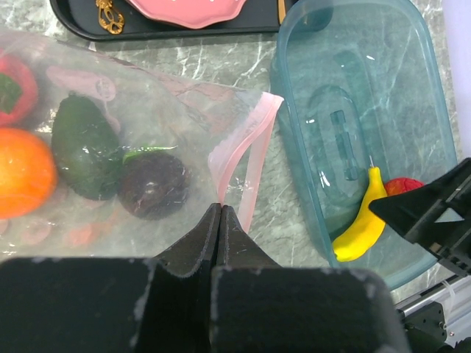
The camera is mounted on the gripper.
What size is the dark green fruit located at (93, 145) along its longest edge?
9.9 cm or so.
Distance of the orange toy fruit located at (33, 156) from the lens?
Around 23.7 cm.
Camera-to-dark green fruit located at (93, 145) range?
It's about 27.9 cm away.
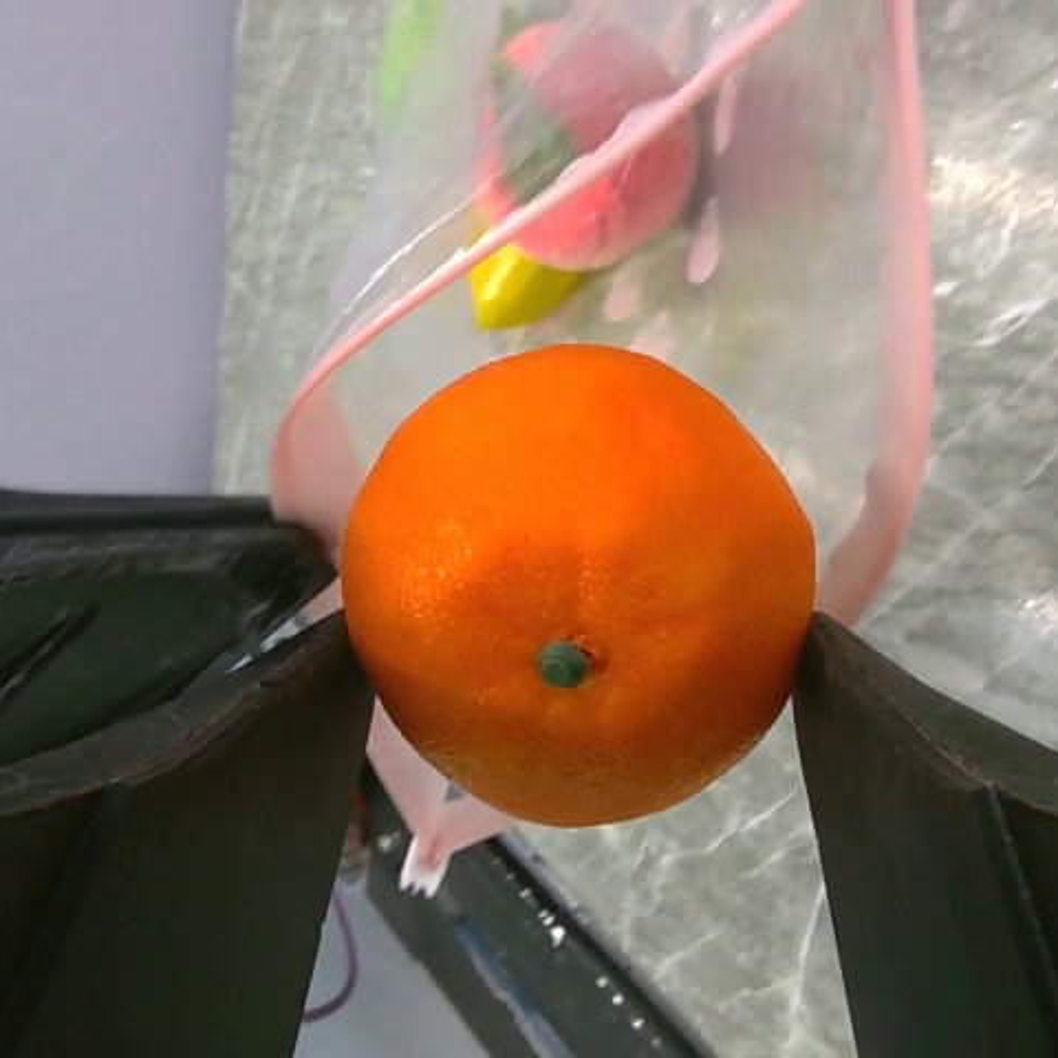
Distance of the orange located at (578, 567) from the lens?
Around 11.1 cm.
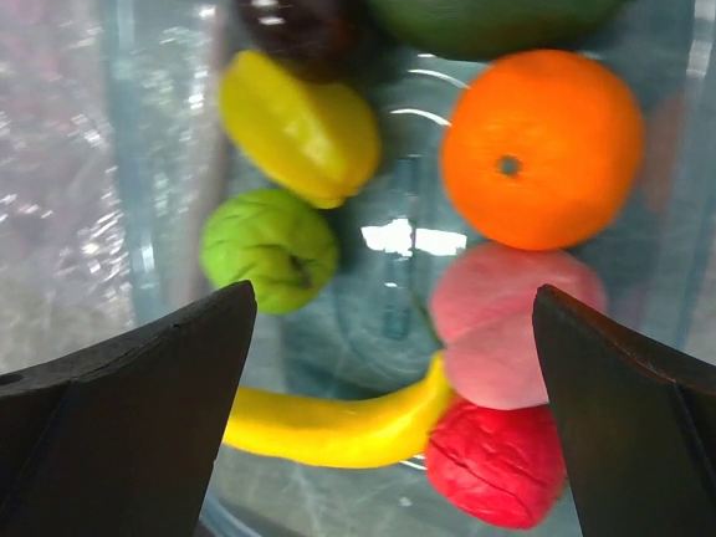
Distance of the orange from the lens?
Around 16.2 cm.
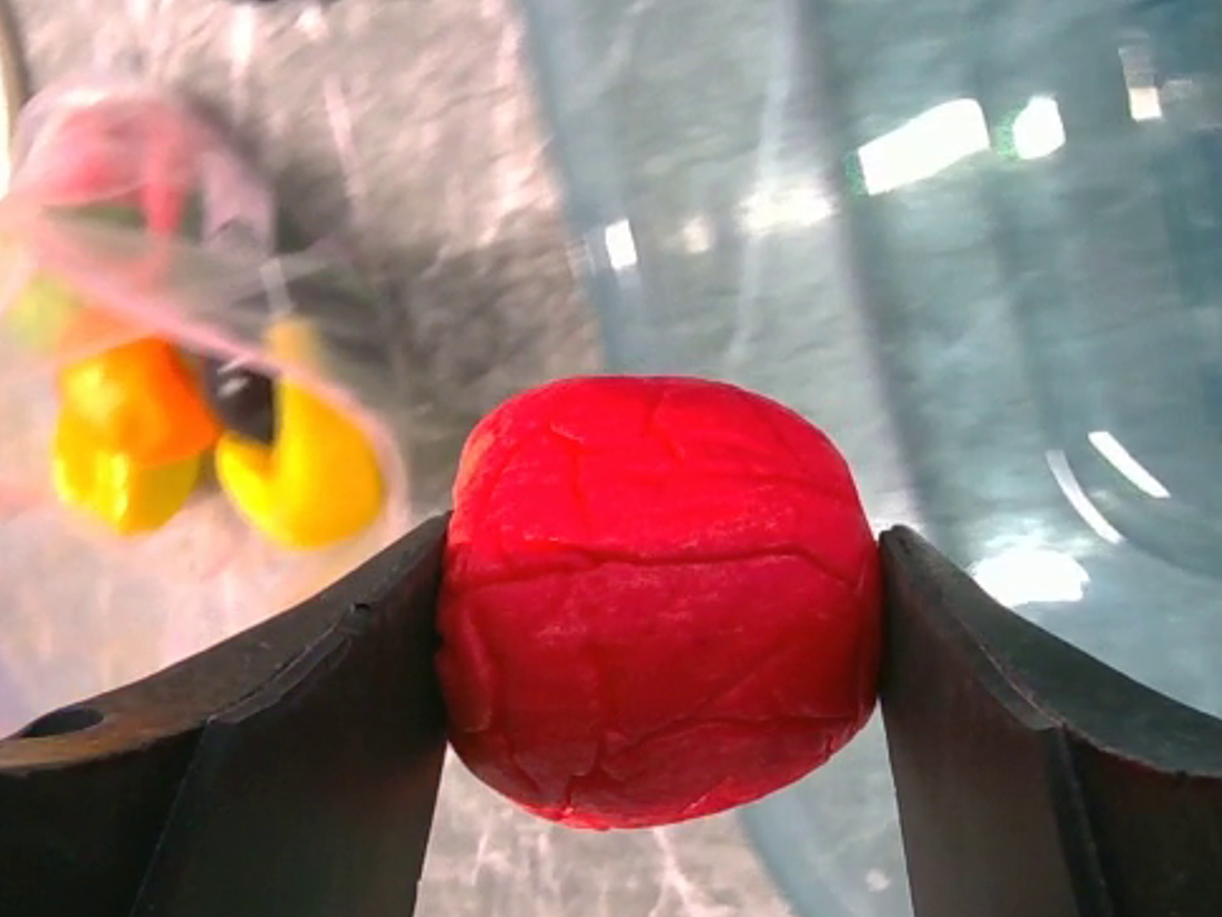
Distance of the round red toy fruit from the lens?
Around 11.7 cm.
